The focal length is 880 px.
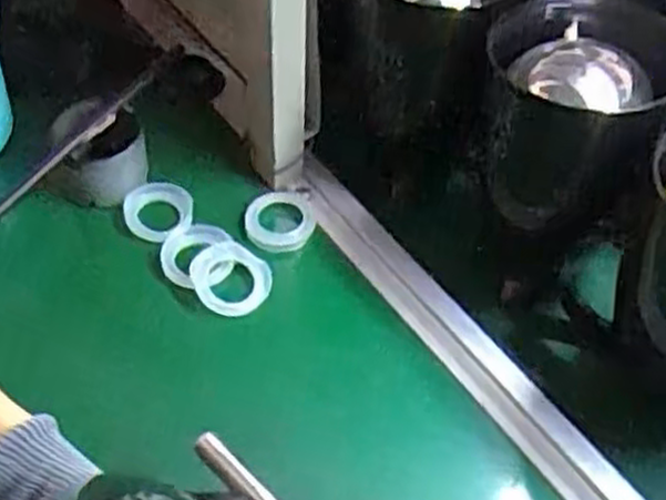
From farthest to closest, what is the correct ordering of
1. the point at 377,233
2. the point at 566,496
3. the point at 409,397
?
the point at 377,233 → the point at 409,397 → the point at 566,496

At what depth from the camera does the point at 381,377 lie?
0.649 metres

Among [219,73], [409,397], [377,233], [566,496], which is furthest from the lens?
[219,73]

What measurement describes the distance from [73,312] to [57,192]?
10.2 cm

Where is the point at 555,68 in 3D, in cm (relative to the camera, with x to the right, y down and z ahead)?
(14.6, -11.9, 60.2)

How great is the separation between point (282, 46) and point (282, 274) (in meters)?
0.176

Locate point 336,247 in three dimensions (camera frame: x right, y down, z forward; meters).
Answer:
(0.002, -0.001, 0.710)

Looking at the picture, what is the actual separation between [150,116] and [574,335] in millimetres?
436

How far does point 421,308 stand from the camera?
67.2 centimetres

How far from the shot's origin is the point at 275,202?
2.434 feet

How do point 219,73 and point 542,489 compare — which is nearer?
point 542,489

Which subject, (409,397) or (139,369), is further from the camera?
(139,369)

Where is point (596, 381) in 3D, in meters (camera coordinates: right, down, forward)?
(0.198, 0.100, 0.674)

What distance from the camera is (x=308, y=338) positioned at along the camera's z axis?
68.5 cm

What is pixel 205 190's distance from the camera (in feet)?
2.560

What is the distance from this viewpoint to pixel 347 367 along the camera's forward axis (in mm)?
661

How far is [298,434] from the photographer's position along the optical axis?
679mm

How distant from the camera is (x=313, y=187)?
750 millimetres

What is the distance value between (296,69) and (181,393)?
273 millimetres

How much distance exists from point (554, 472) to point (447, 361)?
0.107 meters

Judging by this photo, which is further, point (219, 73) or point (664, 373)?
point (219, 73)

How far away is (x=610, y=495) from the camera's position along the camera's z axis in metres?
0.574
